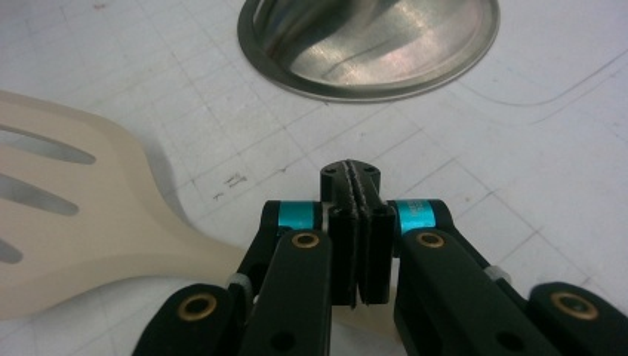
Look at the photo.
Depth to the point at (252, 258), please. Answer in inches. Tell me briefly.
I'd estimate 2.8 inches.
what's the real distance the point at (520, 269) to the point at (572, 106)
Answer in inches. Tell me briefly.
It comes to 3.2 inches.
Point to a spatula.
(91, 215)
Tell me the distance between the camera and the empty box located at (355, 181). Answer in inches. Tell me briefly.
I don't see any empty box in this image.
